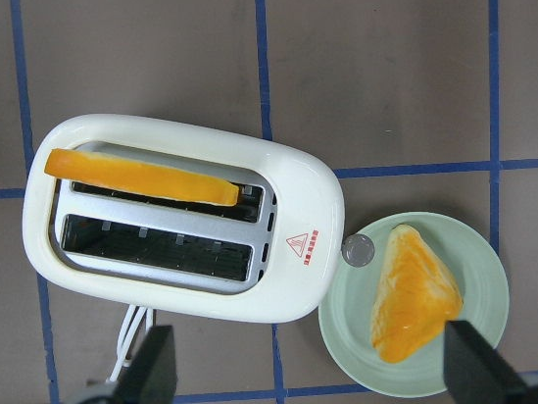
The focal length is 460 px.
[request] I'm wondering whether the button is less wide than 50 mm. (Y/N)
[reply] Y
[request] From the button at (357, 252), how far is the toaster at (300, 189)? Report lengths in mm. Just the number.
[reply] 67
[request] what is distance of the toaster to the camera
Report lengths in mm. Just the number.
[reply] 313
